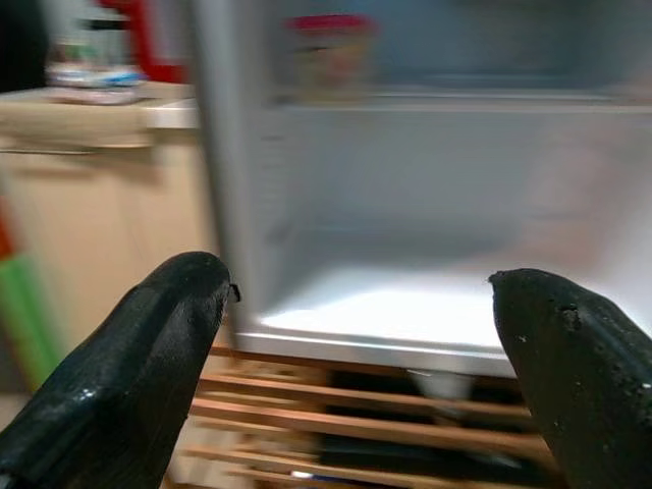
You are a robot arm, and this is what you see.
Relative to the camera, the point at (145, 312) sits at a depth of 6.8 cm.
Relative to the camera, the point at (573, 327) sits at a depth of 7.0 cm.
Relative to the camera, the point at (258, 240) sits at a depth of 39.2 cm.
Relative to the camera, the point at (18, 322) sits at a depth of 97.3 cm.
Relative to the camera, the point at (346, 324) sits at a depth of 39.0 cm.
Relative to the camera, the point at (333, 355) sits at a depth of 38.0 cm.
